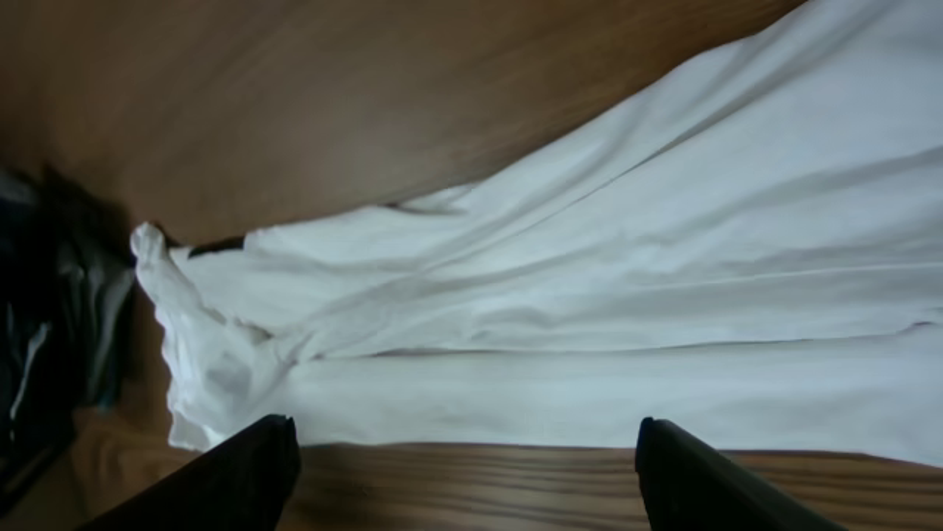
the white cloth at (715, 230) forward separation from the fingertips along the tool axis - 14.9 centimeters
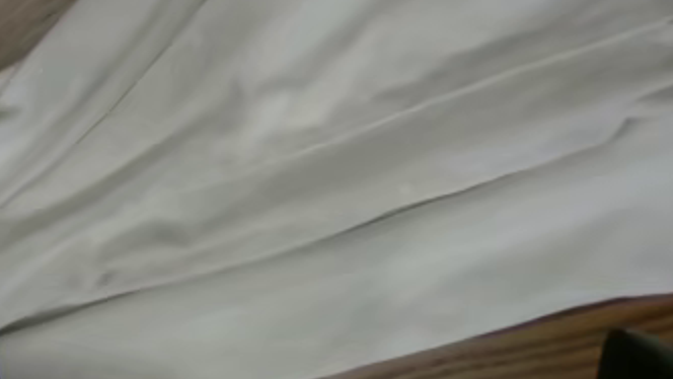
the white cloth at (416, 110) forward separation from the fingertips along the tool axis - 11.7 centimeters
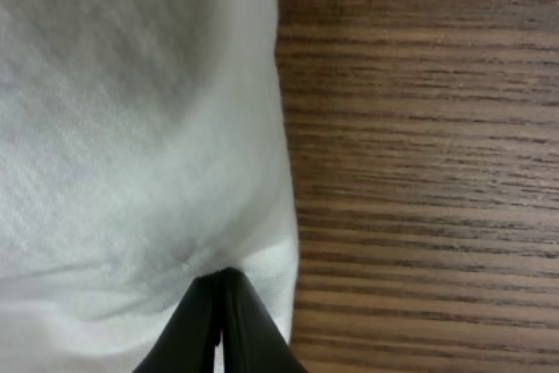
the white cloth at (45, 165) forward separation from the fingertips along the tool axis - 0.9 centimeters
